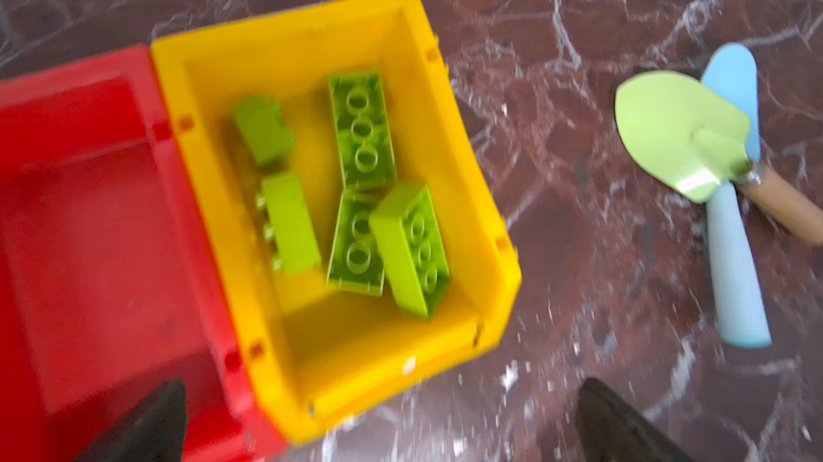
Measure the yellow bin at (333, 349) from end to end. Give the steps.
True size ≈ 18.1 cm
Opposite edges: (290, 11), (404, 388)
Size in the image = √((404 - 290)² + (388 - 11)²) = 394 px
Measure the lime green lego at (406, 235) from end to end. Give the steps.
True size ≈ 6.8 cm
Opposite edges: (393, 188), (428, 316)
Size in the image = √((428 - 393)² + (316 - 188)²) = 133 px
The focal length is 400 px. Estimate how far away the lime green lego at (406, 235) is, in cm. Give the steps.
Distance from the camera = focal length × true size / size in the image = 400 × 6.8 / 133 = 20.5 cm
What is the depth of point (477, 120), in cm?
27.2
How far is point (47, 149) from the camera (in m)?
0.194
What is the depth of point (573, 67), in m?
0.293
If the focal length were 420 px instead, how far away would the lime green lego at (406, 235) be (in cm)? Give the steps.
Distance from the camera = focal length × true size / size in the image = 420 × 6.8 / 133 = 21.5 cm
